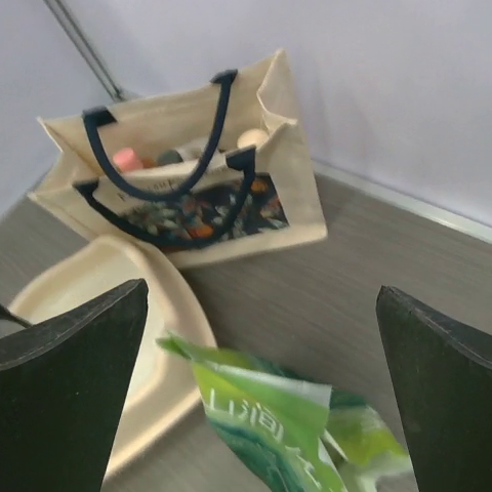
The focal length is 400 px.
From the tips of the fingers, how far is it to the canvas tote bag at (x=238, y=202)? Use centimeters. 34.9 centimeters
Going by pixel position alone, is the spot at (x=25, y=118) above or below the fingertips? above
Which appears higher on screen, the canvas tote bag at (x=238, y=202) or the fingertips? the canvas tote bag at (x=238, y=202)
